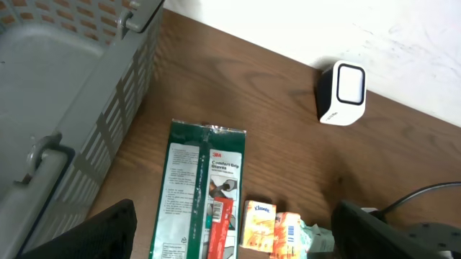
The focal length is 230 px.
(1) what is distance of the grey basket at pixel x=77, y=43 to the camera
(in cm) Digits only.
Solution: 40.9
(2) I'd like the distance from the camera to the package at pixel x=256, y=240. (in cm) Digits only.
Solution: 37.1
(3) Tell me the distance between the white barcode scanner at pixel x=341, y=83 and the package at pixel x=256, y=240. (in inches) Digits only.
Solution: 13.9
